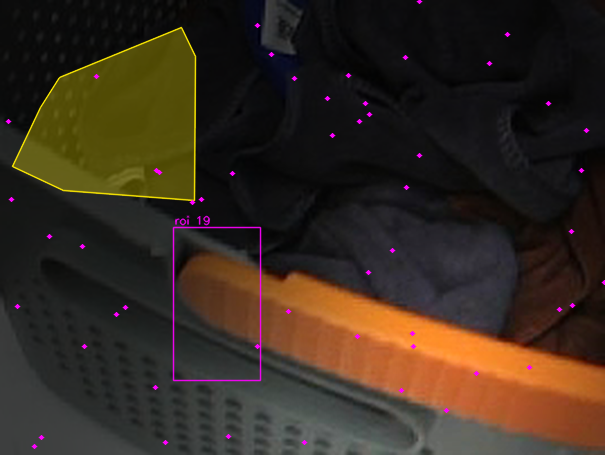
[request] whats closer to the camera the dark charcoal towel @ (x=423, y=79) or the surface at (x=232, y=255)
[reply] Between the dark charcoal towel @ (x=423, y=79) and the surface at (x=232, y=255), the lens is nearest to the surface at (x=232, y=255).
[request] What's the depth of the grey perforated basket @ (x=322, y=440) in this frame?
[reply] From the viewpoint of this photo, the grey perforated basket @ (x=322, y=440) is 343 millimetres away.
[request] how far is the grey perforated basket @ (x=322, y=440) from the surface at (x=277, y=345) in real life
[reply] The straight-line distance between the surface at (x=277, y=345) and the grey perforated basket @ (x=322, y=440) is 76 millimetres.
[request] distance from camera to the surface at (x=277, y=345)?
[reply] The z-distance from the camera to the surface at (x=277, y=345) is 277 millimetres.
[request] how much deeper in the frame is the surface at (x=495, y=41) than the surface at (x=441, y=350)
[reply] Along the optical axis, the surface at (x=495, y=41) lies beyond the surface at (x=441, y=350) by 158 millimetres.
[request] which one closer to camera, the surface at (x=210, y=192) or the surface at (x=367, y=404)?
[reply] The nearer to the camera, of the surface at (x=210, y=192) and the surface at (x=367, y=404), is the surface at (x=367, y=404).
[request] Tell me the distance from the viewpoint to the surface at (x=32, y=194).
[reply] The surface at (x=32, y=194) sits 302 millimetres from the camera.
